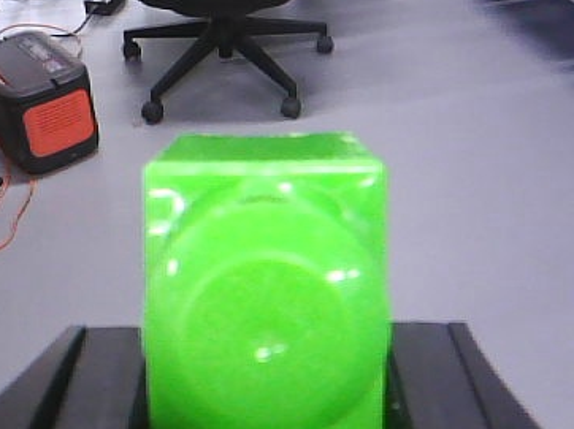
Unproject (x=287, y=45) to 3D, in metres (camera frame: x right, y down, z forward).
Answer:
(0.003, -0.524, 2.388)

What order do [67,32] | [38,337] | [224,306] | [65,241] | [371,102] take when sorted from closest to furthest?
1. [224,306]
2. [38,337]
3. [65,241]
4. [371,102]
5. [67,32]

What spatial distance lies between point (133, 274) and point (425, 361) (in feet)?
5.152

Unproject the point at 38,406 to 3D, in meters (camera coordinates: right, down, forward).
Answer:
(-0.029, 0.022, 0.092)

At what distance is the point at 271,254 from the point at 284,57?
89.90 inches

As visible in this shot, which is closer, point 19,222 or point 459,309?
point 459,309

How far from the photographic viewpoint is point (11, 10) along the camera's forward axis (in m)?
2.577

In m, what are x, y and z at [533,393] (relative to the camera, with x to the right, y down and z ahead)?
(0.428, 0.310, 1.421)

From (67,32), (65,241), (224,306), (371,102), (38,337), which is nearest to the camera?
(224,306)

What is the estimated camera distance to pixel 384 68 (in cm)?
227.2

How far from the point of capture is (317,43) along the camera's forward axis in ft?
7.581

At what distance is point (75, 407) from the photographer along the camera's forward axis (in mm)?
95

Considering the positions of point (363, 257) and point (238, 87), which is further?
point (238, 87)

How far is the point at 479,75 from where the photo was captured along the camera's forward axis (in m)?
2.237

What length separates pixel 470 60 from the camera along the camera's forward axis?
2.302m

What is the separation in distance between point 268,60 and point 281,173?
2013 mm

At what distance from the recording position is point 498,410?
9.5 cm

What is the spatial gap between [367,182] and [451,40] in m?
2.407

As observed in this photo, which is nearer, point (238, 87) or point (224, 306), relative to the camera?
point (224, 306)

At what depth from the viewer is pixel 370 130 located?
2034mm

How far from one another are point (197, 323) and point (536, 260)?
1666 millimetres

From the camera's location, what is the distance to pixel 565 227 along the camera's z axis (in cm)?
175.1
